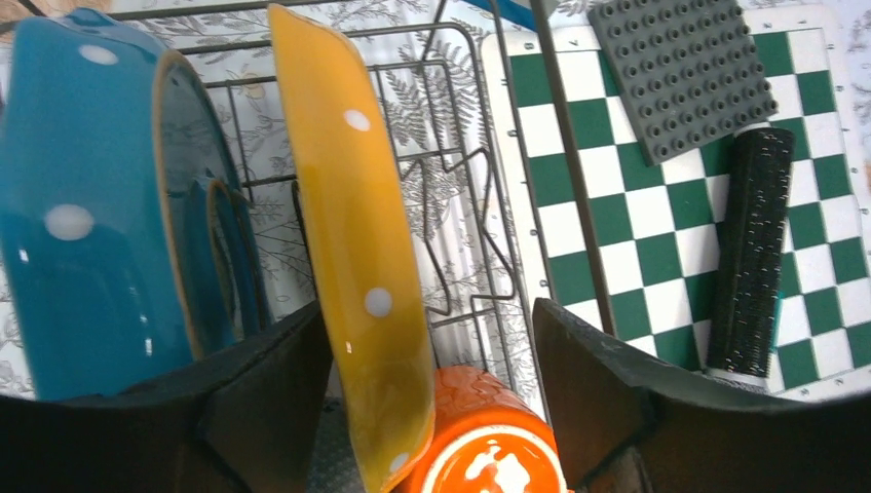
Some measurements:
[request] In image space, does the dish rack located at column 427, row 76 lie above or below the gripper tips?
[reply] Above.
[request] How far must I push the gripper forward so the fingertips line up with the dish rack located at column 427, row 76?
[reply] 209 mm.
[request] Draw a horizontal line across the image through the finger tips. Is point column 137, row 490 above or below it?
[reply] Below.
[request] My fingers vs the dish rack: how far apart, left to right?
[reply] 5 mm left.
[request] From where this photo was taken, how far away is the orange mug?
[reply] 196 mm.
